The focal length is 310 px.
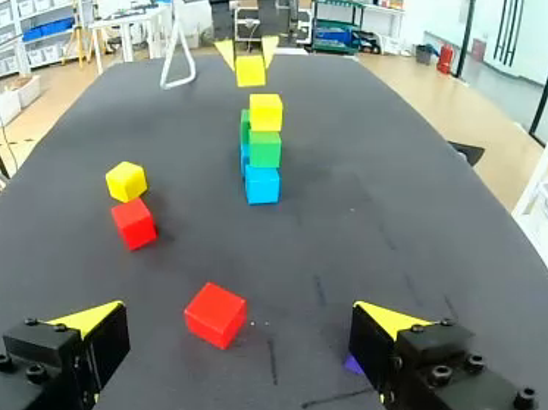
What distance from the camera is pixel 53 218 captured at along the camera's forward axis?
0.28 m

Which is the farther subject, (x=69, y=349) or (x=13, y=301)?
(x=13, y=301)

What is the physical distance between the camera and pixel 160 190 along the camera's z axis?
32.2 cm

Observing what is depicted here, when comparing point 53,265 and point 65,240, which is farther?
point 65,240

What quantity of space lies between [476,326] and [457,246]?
9.5cm

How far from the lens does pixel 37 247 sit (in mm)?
245

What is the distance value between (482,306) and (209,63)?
2.344 feet

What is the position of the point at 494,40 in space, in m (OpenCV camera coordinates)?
(2.963, -2.122, 2.891)

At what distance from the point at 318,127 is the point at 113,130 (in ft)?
1.03

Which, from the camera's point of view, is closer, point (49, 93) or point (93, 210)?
point (93, 210)

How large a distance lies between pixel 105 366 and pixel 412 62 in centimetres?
484.4

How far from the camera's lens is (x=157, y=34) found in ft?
8.58

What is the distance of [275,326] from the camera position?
0.706 ft

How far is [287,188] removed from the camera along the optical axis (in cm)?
33.6

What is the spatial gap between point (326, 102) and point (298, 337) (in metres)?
0.43

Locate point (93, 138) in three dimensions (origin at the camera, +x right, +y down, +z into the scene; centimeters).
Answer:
(-27.1, -10.0, 40.4)

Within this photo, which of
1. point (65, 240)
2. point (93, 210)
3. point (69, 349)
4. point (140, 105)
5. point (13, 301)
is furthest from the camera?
point (140, 105)

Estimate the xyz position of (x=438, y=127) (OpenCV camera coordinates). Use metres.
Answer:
(1.402, -0.646, 2.310)

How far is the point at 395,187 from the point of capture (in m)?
0.35

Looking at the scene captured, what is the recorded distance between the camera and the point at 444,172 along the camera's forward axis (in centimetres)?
38.3

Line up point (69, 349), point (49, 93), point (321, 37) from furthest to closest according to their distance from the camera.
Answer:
point (321, 37)
point (49, 93)
point (69, 349)

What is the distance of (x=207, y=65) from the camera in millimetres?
673

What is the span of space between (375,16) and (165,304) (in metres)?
5.03
